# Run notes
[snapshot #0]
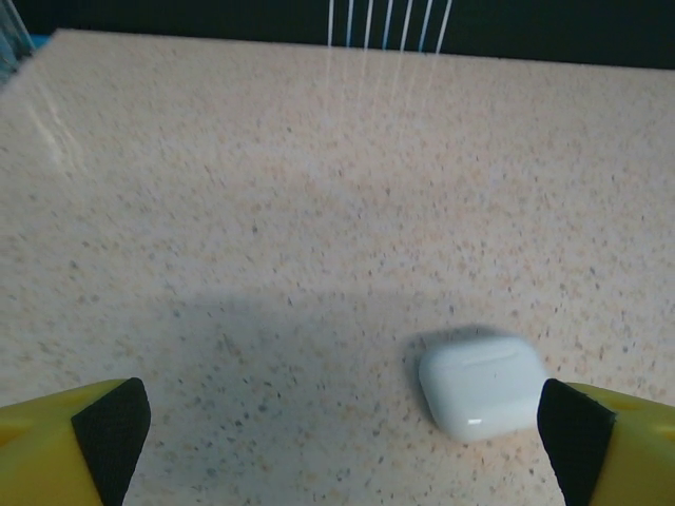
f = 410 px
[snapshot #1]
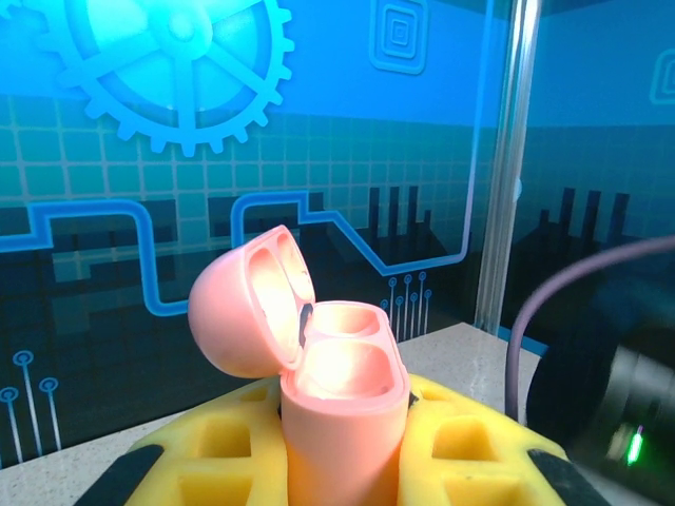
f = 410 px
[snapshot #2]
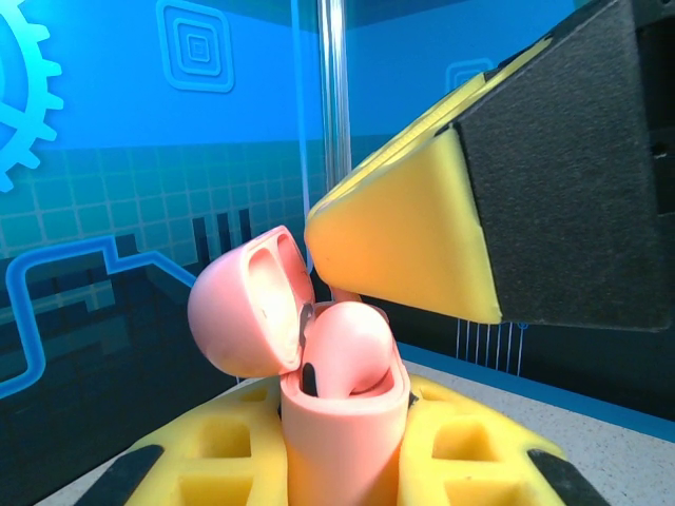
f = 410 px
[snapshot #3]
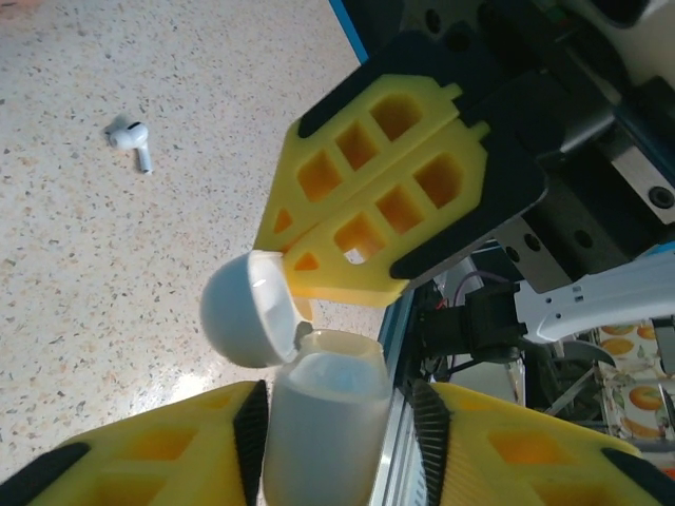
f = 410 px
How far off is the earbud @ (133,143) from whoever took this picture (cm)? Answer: 25.3
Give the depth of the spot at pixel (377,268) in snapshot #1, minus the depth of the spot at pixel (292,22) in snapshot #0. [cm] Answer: 31.4
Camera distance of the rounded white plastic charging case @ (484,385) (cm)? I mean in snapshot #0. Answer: 18.2
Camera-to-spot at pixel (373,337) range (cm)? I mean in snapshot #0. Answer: 21.5
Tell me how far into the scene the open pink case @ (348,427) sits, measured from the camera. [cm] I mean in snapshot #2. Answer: 5.8
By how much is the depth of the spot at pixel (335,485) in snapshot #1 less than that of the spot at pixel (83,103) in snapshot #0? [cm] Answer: 26.3
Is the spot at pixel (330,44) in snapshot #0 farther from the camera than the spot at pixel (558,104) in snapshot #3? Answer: yes
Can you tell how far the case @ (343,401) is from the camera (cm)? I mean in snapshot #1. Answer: 6.1
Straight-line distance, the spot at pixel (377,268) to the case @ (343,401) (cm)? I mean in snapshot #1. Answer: 65.5
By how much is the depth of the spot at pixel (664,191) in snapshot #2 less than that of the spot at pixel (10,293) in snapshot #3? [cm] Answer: 11.9
